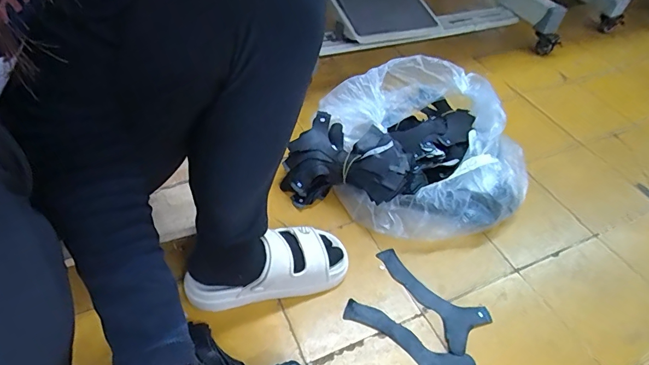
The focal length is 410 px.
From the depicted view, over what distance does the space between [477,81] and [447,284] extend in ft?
1.271

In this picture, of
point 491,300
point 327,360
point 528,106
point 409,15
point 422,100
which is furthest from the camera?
point 409,15

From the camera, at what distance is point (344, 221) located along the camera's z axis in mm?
735

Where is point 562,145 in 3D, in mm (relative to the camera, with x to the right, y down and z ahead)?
(526, -81, 915)

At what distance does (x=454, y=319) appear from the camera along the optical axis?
2.025 feet

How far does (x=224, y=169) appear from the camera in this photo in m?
0.436

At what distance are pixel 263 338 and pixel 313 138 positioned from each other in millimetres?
364

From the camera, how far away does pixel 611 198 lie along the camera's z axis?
2.755ft

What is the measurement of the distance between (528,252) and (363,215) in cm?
29.0

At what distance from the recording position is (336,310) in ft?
2.040

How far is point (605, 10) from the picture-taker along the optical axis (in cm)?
110.9

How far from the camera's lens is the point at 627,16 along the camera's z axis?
3.426 feet

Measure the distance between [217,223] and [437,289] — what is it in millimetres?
378

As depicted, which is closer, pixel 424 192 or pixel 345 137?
pixel 424 192

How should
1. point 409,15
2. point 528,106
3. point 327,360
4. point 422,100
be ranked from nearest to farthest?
point 327,360, point 422,100, point 528,106, point 409,15

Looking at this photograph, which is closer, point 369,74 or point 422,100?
point 369,74

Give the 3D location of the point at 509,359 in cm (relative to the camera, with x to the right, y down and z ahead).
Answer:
(26.4, 25.3, 57.9)

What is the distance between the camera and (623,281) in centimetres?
68.0

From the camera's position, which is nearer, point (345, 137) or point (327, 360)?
point (327, 360)

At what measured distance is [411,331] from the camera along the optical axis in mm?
603

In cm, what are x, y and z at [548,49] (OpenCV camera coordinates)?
(56.9, -33.7, 106.4)

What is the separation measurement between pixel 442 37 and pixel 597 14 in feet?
1.552

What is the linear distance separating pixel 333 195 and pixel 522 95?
55.9cm
